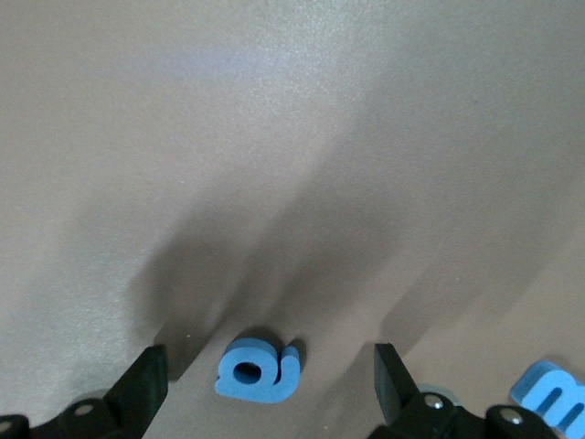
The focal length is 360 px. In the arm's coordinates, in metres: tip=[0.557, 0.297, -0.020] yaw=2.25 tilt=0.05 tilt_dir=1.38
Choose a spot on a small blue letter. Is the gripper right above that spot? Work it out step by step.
Small blue letter: at (250, 377)
Going straight down, the gripper lands at: (271, 349)
Error right in the picture ≈ -0.008 m
Error up in the picture ≈ -0.001 m
Picture right, in the arm's axes = (cos(yaw), sin(yaw)) = (cos(2.25), sin(2.25)) = (-0.628, 0.778)
Picture up, in the arm's axes = (-sin(yaw), cos(yaw)) = (-0.778, -0.628)
Move = error right × picture right + error up × picture up = -0.008 × (-0.628, 0.778) + (-0.001) × (-0.778, -0.628) = (0.006, -0.006) m
New position = tip + move = (0.557, 0.297) + (0.006, -0.006) = (0.563, 0.291) m
Distance to move = √(0.006² + (-0.006)²) = 0.008 m
Lined up (within 0.02 m)? 0.008 < 0.02, so yes
